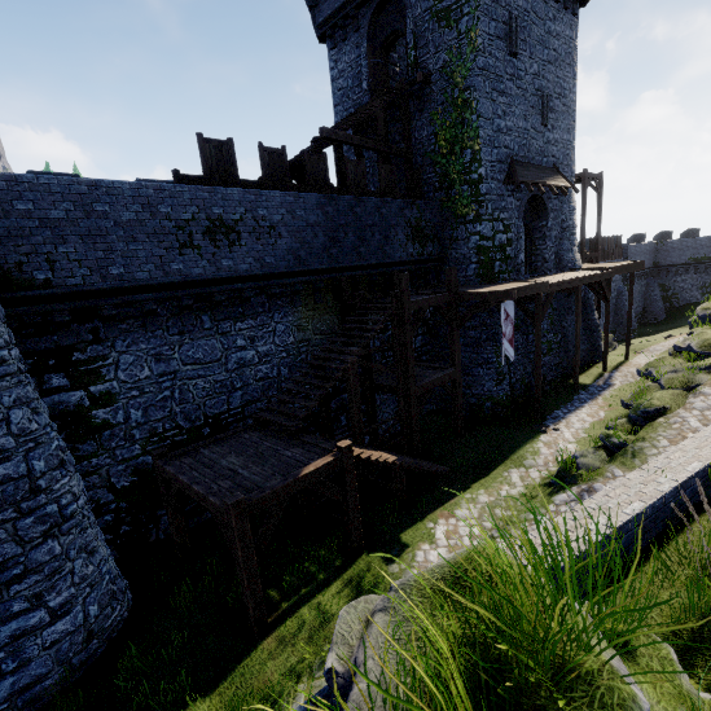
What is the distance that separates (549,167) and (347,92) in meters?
11.8

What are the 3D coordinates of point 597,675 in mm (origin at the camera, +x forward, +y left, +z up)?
(1926, -1187, -1568)

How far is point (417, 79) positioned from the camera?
18.9 m

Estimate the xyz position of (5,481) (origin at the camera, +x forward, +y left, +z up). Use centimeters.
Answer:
(773, 633, -230)

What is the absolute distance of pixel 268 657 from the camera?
27.1 ft

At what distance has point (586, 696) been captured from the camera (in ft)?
6.11

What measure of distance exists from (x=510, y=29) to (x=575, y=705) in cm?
2389

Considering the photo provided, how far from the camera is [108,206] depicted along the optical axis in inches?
418

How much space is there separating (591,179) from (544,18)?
45.5 feet

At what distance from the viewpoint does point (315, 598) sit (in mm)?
9530

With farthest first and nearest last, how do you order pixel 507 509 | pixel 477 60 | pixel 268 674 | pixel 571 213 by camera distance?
pixel 571 213 → pixel 477 60 → pixel 507 509 → pixel 268 674

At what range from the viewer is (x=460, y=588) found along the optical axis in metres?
2.75

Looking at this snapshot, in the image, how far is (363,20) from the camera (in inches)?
851

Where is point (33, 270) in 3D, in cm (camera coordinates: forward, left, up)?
(969, 721, 189)

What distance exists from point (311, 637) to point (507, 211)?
1912cm

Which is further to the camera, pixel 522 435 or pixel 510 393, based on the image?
pixel 510 393

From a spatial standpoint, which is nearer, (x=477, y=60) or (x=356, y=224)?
(x=356, y=224)

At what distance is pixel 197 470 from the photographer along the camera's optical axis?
10.1 m

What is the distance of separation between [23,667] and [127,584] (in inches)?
109

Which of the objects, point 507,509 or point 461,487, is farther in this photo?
point 461,487

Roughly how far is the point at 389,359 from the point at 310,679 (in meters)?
13.0

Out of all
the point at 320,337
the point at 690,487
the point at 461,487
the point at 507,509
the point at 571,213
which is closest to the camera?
the point at 690,487

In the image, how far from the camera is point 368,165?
2341 cm
